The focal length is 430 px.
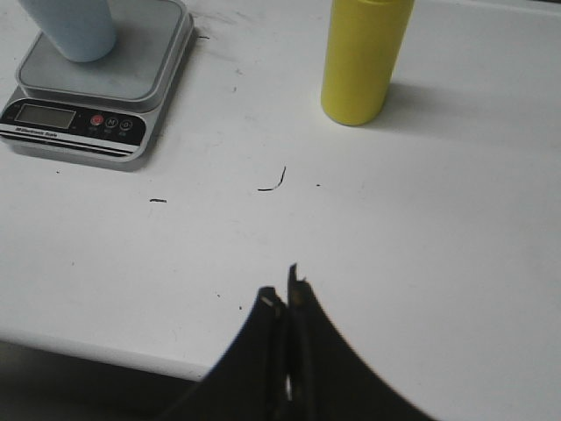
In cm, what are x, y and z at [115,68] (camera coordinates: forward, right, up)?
(42.2, -15.8, 12.7)

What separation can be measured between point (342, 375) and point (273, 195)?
327mm

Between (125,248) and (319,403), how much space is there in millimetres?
338

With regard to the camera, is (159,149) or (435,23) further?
(435,23)

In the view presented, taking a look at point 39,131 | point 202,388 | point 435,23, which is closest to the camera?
point 202,388

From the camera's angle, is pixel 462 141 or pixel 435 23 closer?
pixel 462 141

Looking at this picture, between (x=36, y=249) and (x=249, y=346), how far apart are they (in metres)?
0.354

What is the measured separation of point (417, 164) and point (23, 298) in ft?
1.187

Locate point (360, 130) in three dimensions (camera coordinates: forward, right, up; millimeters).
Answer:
(430, 83, 70)

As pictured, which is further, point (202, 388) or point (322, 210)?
point (322, 210)

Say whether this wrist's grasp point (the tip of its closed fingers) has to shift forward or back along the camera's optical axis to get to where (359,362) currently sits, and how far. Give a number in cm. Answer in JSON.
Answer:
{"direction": "back", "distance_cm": 4.0}

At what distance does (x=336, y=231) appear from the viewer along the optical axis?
379mm

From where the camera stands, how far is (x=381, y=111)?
17.36 inches

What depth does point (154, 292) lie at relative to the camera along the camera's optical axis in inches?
13.94

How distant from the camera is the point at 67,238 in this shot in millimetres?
378

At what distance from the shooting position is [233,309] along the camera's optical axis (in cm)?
34.7

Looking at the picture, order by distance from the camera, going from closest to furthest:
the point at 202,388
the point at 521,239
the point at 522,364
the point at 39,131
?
the point at 202,388
the point at 522,364
the point at 521,239
the point at 39,131

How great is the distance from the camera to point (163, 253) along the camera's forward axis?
0.370m

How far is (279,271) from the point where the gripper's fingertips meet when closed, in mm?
247

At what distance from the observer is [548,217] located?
38.3cm

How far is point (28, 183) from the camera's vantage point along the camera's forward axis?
40.4 cm

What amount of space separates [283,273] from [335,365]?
0.288 meters

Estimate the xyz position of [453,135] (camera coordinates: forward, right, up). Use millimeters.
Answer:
(426, 173, 64)

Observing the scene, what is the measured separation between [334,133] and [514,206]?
17.5cm

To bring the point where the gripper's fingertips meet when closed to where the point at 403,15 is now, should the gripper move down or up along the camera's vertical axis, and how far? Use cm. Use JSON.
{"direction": "up", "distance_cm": 16.8}

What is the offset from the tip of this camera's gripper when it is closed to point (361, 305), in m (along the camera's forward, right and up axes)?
(0.231, 0.064, -0.053)

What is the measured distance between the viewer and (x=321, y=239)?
375 mm
